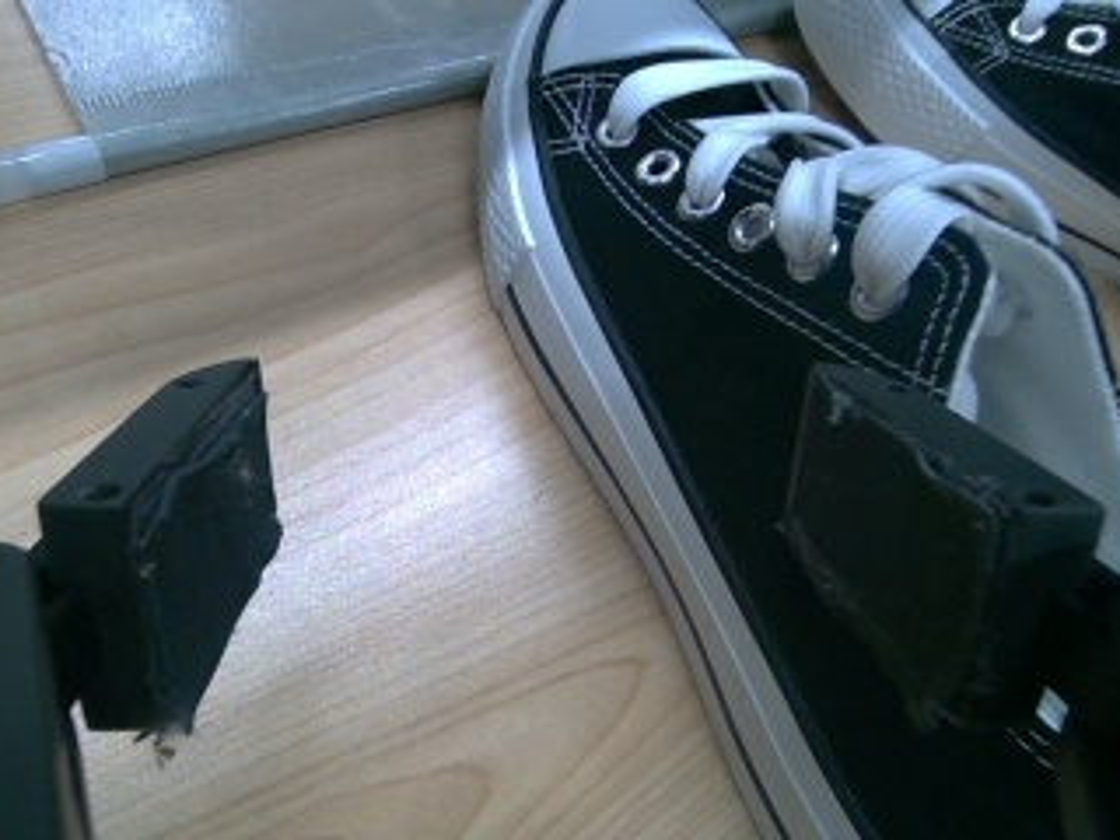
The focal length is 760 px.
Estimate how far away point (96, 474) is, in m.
0.076
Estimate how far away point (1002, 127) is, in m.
0.238
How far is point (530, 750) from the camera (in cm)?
14.7
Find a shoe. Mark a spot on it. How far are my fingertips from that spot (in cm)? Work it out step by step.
Where the fingertips would meet: pixel (520, 387), depth ≈ 10.8 cm
Shoe: pixel (719, 250), depth ≈ 15.3 cm
Ahead = object depth - fingertip depth = 15.3 - 10.8 = 4.5 cm
Right of the fingertips ≈ 4.2 cm
Down from the fingertips ≈ -3.0 cm
Distance = √(ahead² + right² + down²) = √(4.5² + 4.2² + (-3.0)²) = 6.8 cm
